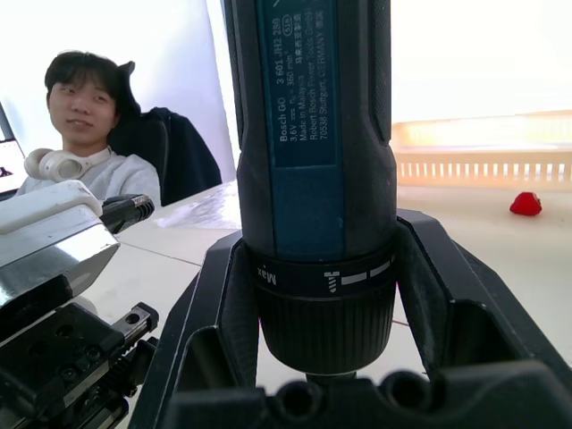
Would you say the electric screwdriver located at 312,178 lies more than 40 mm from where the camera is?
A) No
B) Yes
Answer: B
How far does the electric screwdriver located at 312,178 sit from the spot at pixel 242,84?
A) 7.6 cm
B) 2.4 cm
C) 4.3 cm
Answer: B
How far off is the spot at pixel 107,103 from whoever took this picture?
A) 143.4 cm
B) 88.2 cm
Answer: B
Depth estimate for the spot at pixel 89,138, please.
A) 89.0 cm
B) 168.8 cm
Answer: A
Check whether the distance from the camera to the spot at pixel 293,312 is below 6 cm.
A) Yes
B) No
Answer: B
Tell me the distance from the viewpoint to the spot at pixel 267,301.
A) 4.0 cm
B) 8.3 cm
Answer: B
